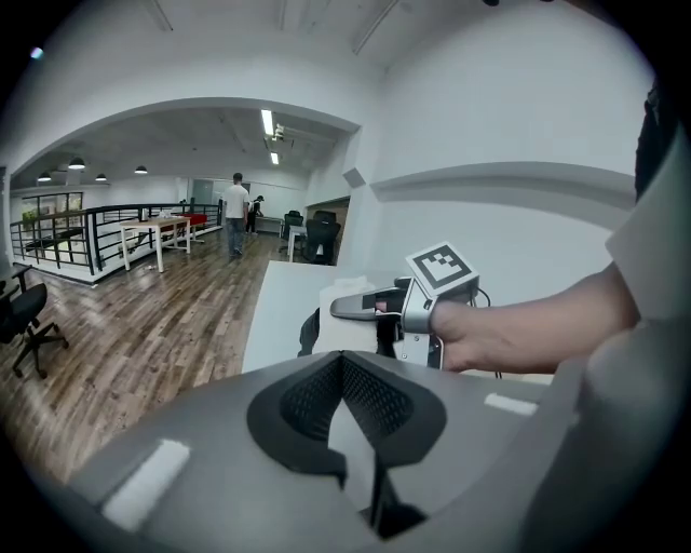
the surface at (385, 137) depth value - 131 cm
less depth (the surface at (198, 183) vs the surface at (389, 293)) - The surface at (389, 293)
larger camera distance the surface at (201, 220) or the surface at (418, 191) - The surface at (201, 220)
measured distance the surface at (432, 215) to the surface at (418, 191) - 27 cm
